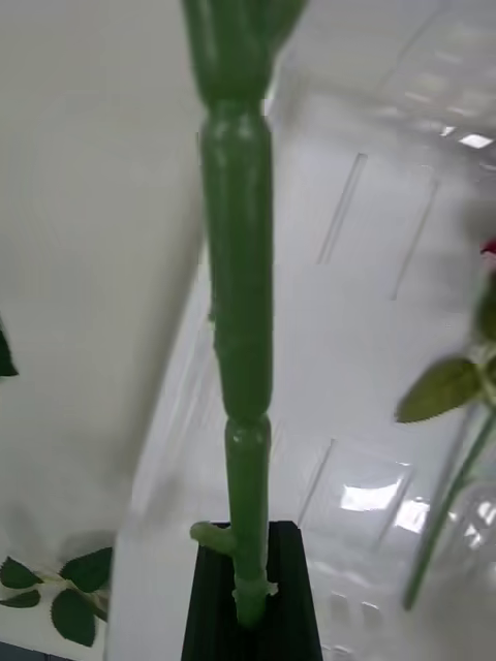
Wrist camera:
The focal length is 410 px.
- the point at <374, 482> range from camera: 288 mm
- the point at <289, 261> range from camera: 263 mm
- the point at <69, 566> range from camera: 325 mm
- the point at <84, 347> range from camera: 289 mm
